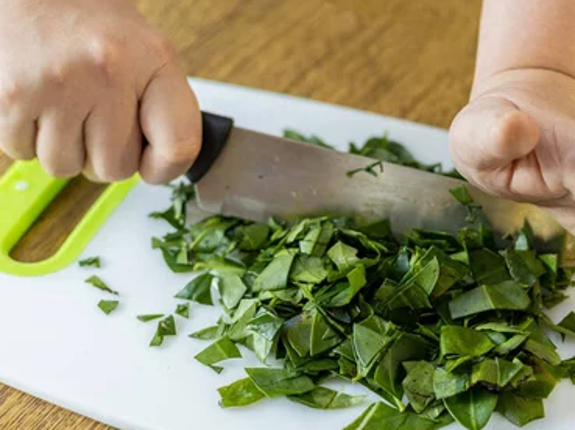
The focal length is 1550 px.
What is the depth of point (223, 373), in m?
0.652
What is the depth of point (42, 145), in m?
0.661
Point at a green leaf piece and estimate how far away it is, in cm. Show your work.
Pixel: (328, 399)
Edge pixels: (289, 398), (363, 401)
Size in the image = sqrt((363 - 289)^2 + (401 - 398)^2) = 74 px
Real size: about 3.1 cm
Depth = focal length * real size / size in the image = 1550 * 3.1 / 74 = 64.9 cm
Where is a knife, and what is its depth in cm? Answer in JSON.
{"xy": [331, 190], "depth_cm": 68.3}
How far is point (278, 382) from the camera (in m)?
0.636
